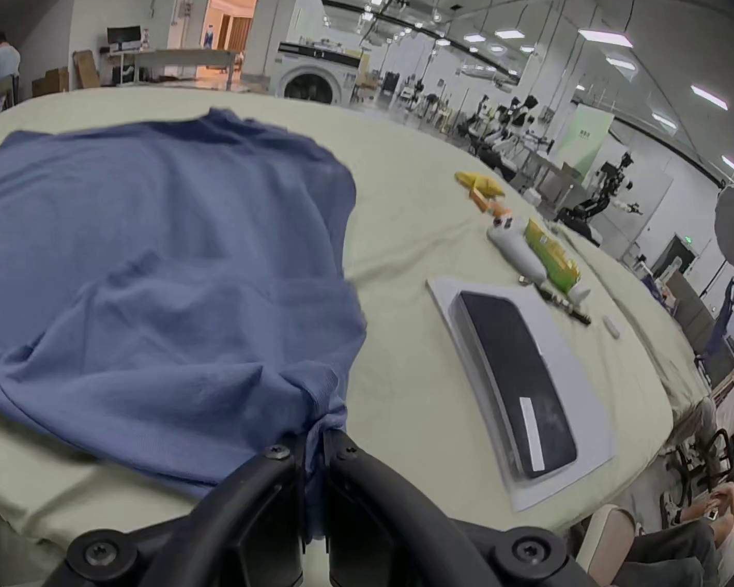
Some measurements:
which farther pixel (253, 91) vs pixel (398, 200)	pixel (253, 91)
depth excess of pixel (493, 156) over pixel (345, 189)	378 cm
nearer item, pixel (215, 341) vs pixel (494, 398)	pixel (215, 341)
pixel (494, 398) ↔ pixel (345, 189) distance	27 cm
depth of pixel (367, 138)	64 cm
